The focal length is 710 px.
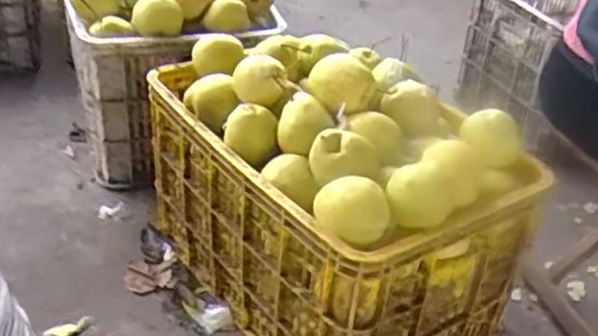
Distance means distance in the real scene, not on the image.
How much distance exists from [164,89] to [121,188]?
1.126 ft

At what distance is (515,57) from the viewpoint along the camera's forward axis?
1583 mm

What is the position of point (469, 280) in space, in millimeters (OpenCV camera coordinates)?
(230, 152, 944)

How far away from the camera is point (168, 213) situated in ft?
3.962

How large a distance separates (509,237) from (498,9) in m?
0.844

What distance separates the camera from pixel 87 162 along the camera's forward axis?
144.8cm

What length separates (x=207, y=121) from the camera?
1020 millimetres

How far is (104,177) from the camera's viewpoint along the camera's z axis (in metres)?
1.374

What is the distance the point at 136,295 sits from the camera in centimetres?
113.6

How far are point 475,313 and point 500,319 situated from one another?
8.8cm

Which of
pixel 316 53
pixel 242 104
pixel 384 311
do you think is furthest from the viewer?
pixel 316 53

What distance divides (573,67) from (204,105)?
536 mm

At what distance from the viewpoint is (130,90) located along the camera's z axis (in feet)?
4.159

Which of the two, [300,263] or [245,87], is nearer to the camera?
[300,263]

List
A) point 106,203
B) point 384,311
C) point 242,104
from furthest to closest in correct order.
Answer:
point 106,203
point 242,104
point 384,311

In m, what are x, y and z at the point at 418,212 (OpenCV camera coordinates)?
(0.142, 0.053, 0.841)

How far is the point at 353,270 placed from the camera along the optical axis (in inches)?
31.07

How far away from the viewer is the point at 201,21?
52.46 inches

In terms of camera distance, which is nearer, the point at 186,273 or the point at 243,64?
the point at 243,64

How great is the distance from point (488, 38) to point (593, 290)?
2.292 feet

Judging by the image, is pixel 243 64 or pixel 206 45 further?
pixel 206 45

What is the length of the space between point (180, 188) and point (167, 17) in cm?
32.5

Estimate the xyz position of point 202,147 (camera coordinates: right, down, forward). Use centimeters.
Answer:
(-13.4, -2.8, 100.0)
